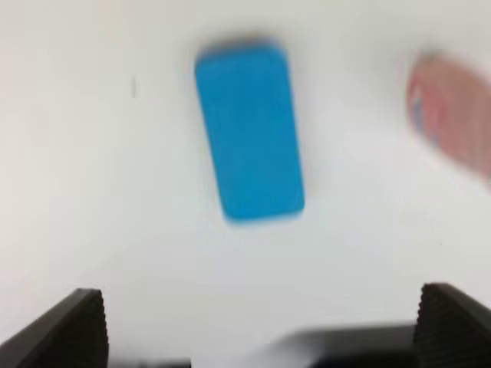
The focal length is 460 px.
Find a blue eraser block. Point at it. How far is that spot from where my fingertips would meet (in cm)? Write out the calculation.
Where the fingertips would meet: pixel (262, 300), depth ≈ 12.4 cm
Blue eraser block: pixel (242, 82), depth ≈ 25.5 cm
Forward = object depth − fingertip depth = 25.5 − 12.4 = 13.1 cm
Right of the fingertips ≈ -0.7 cm
Down from the fingertips ≈ -8.7 cm
Total distance = √(forward² + right² + down²) = √(13.1² + (-0.7)² + (-8.7)²) = 15.7 cm
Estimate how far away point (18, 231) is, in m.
0.289
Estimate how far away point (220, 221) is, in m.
0.300
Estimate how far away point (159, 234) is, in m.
0.300
